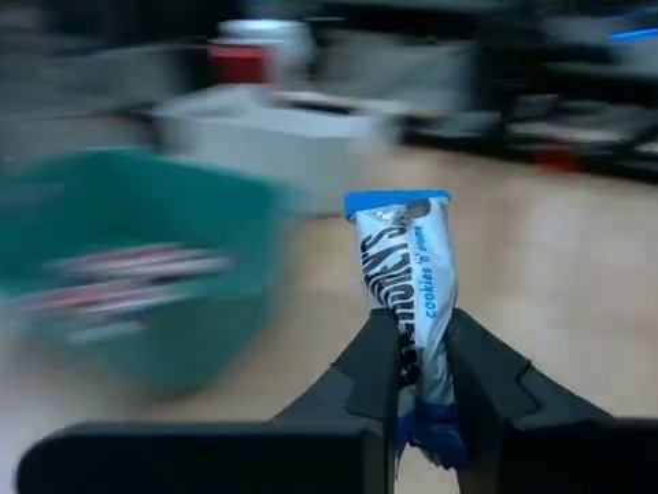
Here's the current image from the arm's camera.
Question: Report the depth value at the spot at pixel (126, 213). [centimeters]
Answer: 35.9 cm

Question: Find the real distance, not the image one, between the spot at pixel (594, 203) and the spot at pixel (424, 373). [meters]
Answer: 0.458 m

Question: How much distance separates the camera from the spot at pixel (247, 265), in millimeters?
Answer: 267 mm

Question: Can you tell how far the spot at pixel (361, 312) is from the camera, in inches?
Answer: 12.3 in

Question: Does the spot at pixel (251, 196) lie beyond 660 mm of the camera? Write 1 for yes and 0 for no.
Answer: 0

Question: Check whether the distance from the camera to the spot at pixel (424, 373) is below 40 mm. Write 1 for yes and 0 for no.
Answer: 0

